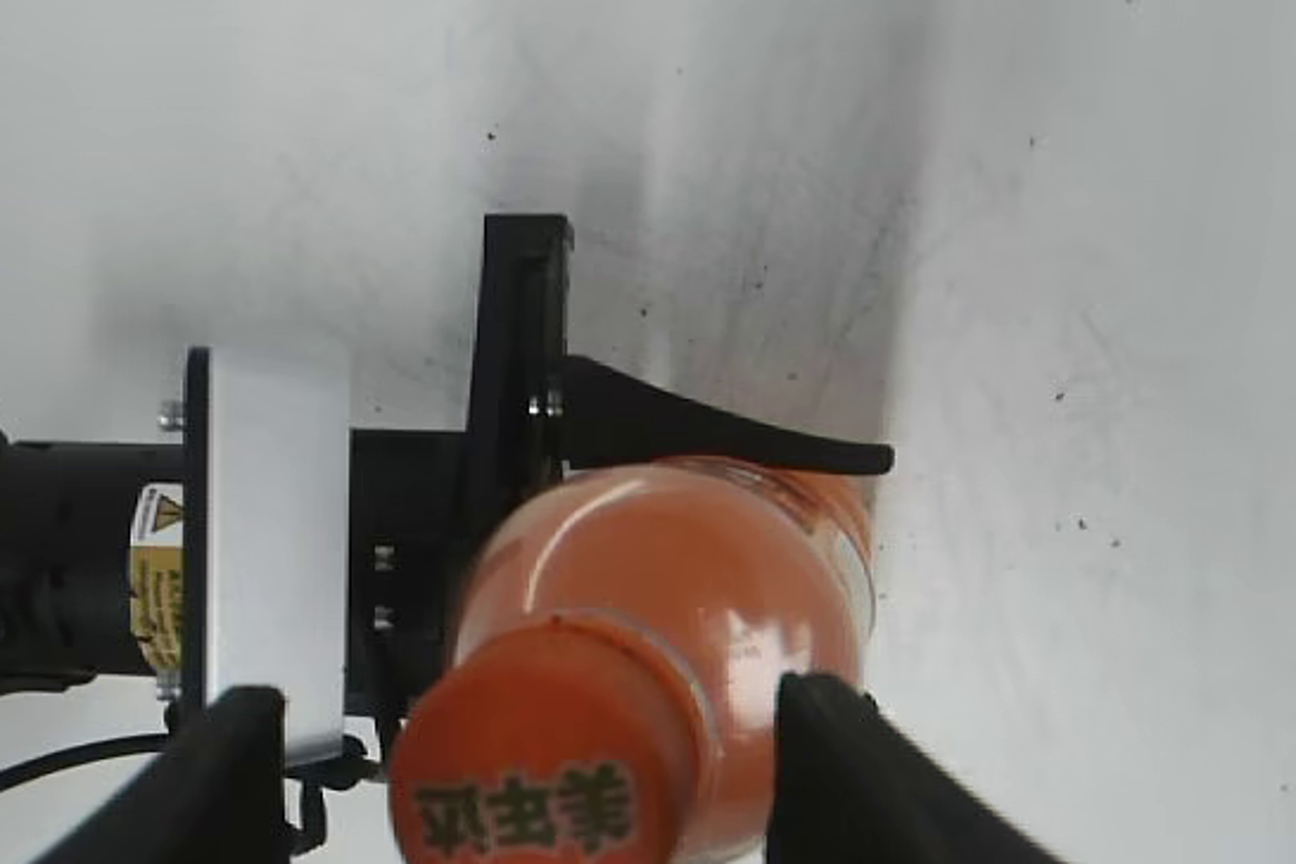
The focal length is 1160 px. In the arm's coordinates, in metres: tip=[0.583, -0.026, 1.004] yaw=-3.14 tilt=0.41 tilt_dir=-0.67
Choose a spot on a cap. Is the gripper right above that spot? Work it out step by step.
Cap: at (542, 815)
Going straight down, the gripper lands at: (531, 770)
Error right in the image ≈ 0.004 m
Error up in the image ≈ 0.000 m
Image right, in the arm's axes = (cos(yaw), sin(yaw)) = (cos(-3.14), sin(-3.14)) = (-1.000, -0.002)
Image up, in the arm's axes = (-sin(yaw), cos(yaw)) = (0.002, -1.000)
Move = error right × image right + error up × image up = 0.004 × (-1.000, -0.002) + 0.000 × (0.002, -1.000) = (-0.004, 0.000) m
Goal = tip + move = (0.583, -0.026) + (-0.004, 0.000) = (0.579, -0.026) m
Distance to move = √((-0.004)² + 0.000²) = 0.004 m
Lined up (within 0.02 m)? 0.004 < 0.02, so yes
